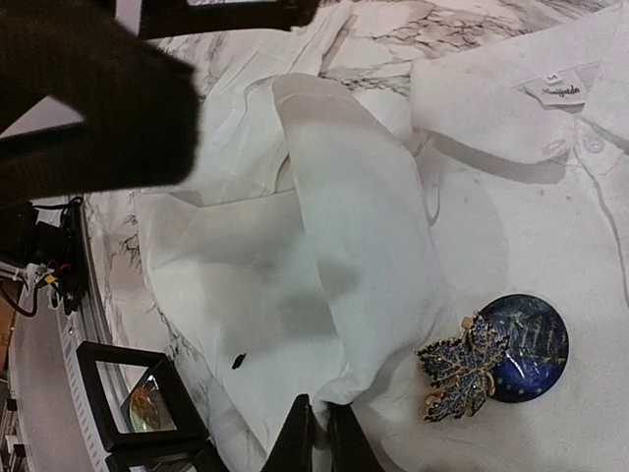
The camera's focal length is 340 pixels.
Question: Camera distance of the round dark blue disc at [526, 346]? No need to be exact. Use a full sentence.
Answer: From the lens, the round dark blue disc at [526, 346] is about 106mm away.

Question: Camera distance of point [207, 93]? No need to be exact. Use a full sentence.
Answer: From the lens, point [207, 93] is about 297mm away.

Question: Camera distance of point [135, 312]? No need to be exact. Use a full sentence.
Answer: From the lens, point [135, 312] is about 256mm away.

